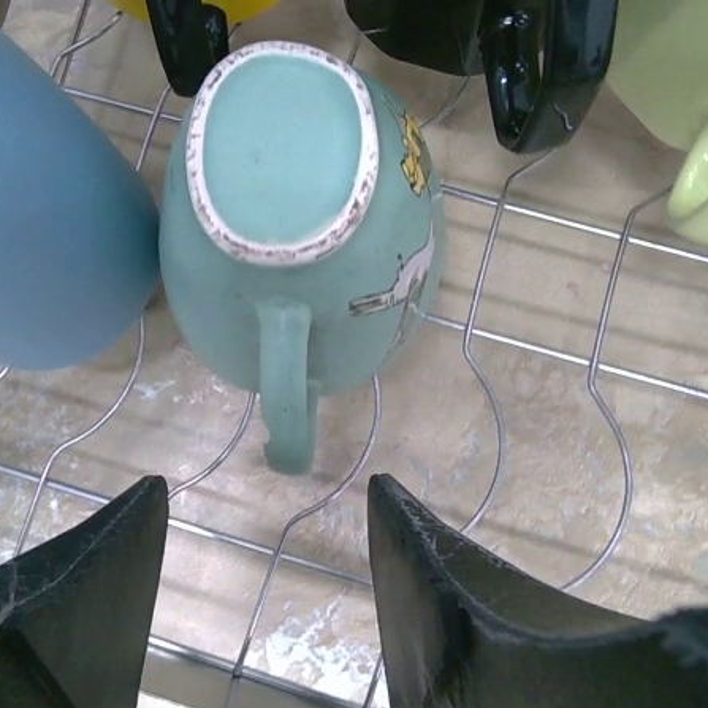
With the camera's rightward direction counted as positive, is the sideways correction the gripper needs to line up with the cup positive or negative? positive
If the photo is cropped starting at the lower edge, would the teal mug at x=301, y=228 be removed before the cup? yes
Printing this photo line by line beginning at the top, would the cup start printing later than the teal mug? no
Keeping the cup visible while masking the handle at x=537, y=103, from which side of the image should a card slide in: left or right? left
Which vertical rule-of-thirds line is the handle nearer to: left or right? right
